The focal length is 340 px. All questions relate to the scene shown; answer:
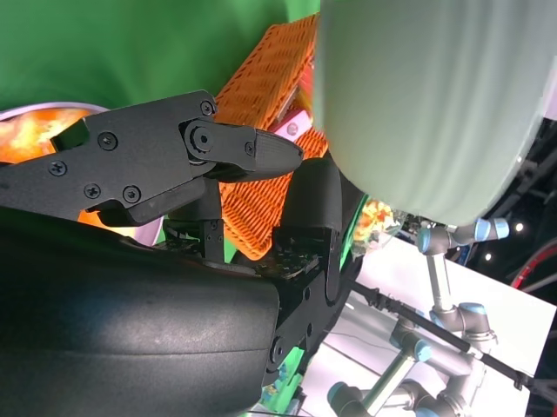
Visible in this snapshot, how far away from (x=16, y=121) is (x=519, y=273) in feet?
17.35

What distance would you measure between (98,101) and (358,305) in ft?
5.13

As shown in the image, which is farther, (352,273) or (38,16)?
(352,273)

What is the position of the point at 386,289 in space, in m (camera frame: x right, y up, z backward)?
(0.586, -0.464, -1.905)

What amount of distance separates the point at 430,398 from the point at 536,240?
392.0 centimetres

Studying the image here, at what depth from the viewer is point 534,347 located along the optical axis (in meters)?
1.65

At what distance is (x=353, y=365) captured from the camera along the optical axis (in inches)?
69.27

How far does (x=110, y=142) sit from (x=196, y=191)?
3.6 centimetres

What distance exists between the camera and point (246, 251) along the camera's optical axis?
0.41 meters

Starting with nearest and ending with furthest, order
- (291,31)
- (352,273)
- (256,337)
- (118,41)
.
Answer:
(256,337) < (118,41) < (291,31) < (352,273)

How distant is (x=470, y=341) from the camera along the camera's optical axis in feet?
5.12

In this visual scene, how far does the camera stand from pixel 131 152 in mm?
97

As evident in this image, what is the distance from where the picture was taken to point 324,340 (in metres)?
1.82

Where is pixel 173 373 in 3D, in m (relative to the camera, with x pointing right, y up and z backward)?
(-0.023, -0.035, -0.071)

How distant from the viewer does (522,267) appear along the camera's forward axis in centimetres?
429.4

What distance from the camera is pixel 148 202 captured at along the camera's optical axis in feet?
0.35

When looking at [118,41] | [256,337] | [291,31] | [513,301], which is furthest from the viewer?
[513,301]

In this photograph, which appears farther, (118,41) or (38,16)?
(118,41)

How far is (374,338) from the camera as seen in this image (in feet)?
5.34

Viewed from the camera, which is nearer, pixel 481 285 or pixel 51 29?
pixel 51 29

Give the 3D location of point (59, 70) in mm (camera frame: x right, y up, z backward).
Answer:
(-146, 90, -219)

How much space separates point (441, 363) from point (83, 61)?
5.822 ft

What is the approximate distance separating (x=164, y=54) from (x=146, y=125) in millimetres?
231
